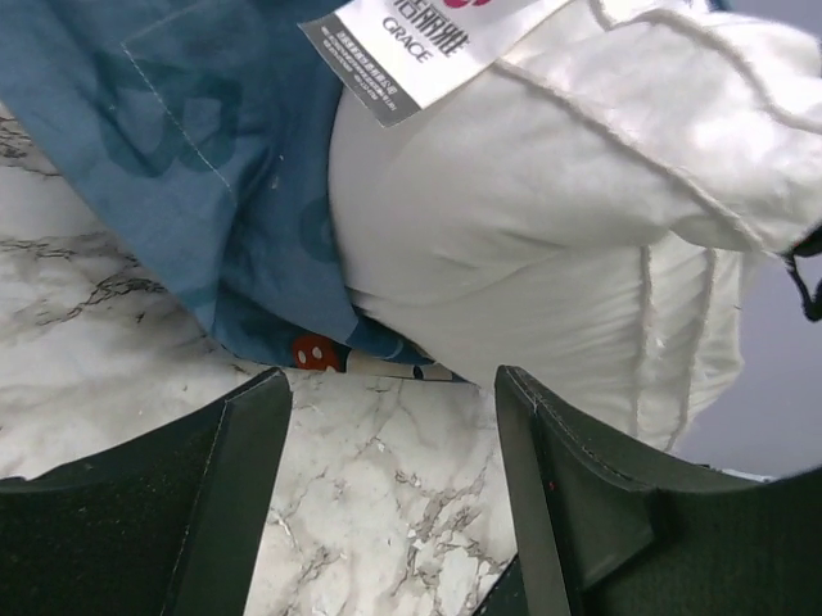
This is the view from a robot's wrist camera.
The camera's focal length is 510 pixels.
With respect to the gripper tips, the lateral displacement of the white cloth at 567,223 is five centimetres right.
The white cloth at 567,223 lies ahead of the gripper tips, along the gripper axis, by four centimetres.
